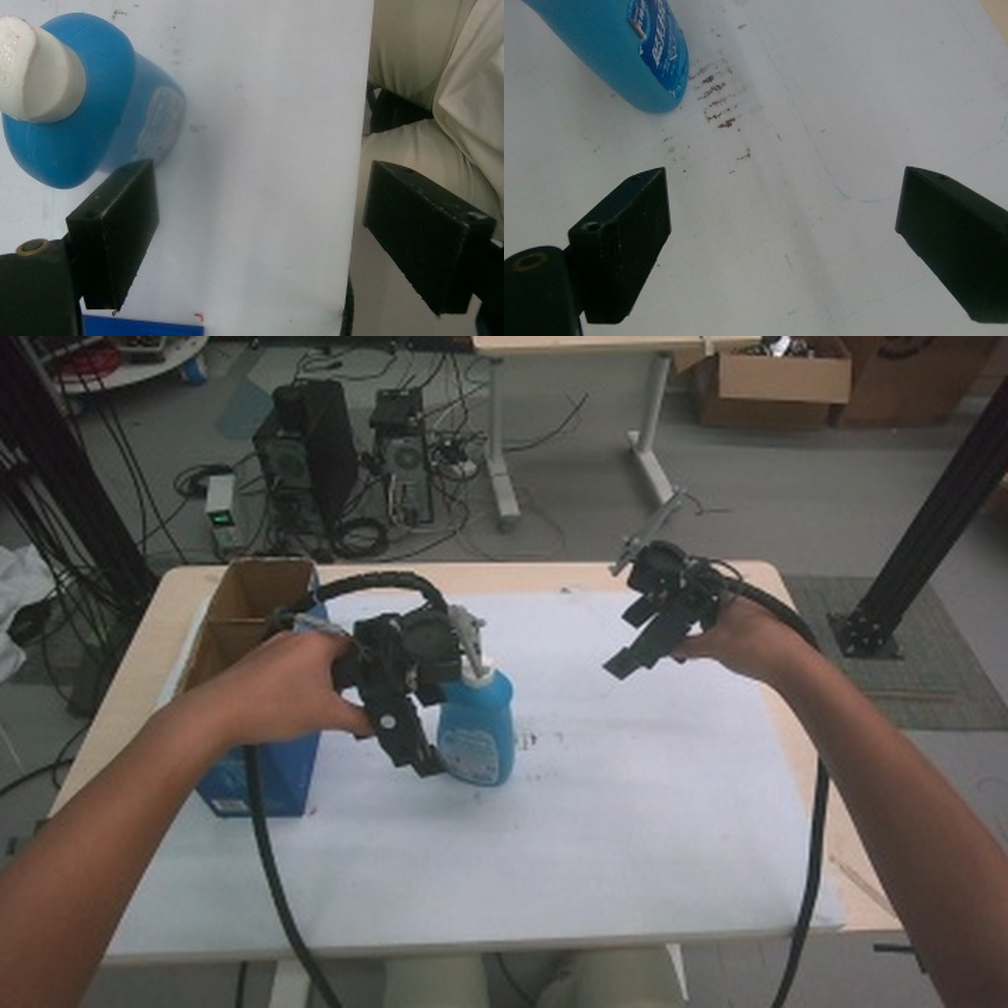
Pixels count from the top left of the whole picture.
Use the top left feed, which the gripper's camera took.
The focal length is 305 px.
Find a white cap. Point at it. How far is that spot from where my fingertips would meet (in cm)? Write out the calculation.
Where the fingertips would meet: at (257, 188), depth: about 11.4 cm
White cap: at (28, 67), depth: about 9.8 cm
Ahead = object depth - fingertip depth = 9.8 - 11.4 = -1.6 cm
Right of the fingertips: about -7.6 cm
Down from the fingertips: about -4.0 cm
Distance = sqrt(ahead^2 + right^2 + down^2) = sqrt((-1.6)^2 + (-7.6)^2 + (-4.0)^2) = 8.7 cm
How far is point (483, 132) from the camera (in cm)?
37.7
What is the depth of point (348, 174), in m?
0.295
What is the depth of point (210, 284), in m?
0.302
